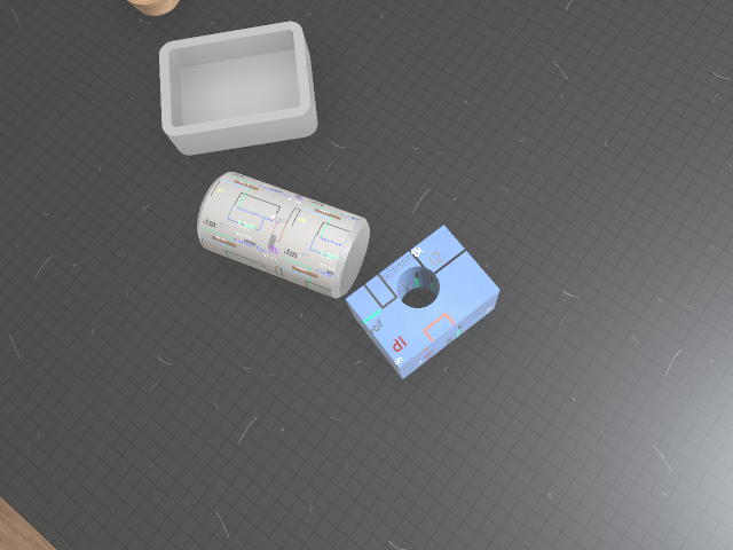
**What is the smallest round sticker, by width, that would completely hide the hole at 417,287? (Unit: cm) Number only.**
3.1

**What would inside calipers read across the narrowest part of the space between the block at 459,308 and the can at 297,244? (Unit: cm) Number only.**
1.2

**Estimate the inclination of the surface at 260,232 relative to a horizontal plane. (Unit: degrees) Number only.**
22

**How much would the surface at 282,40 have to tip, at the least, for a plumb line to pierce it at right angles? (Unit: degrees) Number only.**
90

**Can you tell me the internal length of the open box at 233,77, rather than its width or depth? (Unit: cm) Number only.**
11.0

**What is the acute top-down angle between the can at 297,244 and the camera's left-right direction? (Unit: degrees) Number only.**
22

